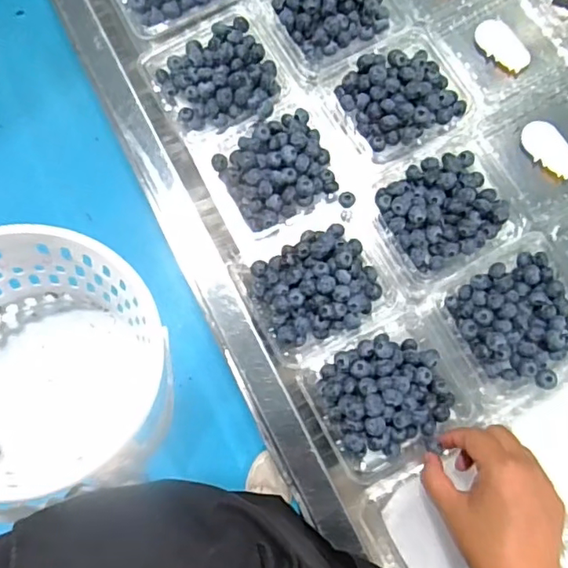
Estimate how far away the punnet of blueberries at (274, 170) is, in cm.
52.3
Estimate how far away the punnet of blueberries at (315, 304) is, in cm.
49.1
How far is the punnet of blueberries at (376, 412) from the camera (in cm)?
47.8
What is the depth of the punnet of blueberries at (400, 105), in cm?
52.7
